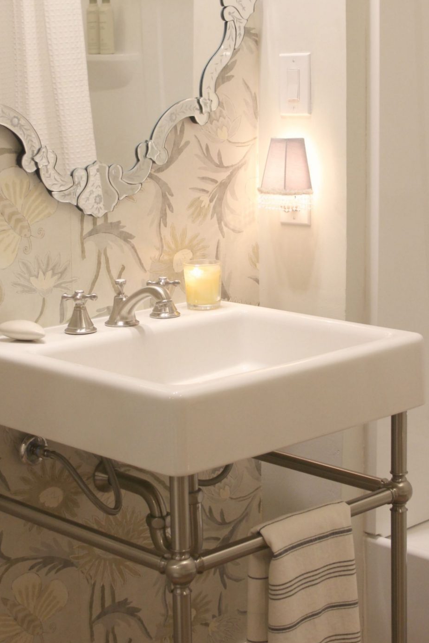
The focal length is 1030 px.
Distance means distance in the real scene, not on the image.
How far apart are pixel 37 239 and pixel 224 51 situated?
58 cm

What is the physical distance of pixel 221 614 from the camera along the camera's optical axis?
2293 millimetres

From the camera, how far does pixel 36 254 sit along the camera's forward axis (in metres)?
1.88

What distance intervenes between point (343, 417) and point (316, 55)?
80 cm

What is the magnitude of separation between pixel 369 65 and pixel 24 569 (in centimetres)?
118

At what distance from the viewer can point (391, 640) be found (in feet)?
6.22

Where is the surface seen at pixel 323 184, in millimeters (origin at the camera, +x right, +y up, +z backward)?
(223, 282, -2105)

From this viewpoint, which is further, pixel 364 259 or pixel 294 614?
pixel 364 259

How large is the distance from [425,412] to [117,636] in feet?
2.59

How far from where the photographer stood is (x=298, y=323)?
196 centimetres

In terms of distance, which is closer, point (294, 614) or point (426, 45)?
point (294, 614)

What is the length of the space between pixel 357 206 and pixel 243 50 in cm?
42

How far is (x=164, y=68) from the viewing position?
2014 mm

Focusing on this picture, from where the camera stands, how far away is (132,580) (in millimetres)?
2109

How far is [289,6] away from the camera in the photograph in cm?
209

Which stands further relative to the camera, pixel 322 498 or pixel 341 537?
pixel 322 498

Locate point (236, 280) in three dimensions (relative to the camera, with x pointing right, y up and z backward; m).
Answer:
(0.05, 0.09, -2.25)

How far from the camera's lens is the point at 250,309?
2.06 m

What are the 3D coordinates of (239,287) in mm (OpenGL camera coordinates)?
(55, 75, -2260)

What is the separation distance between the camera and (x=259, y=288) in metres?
2.30

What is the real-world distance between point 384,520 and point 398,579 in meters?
0.33
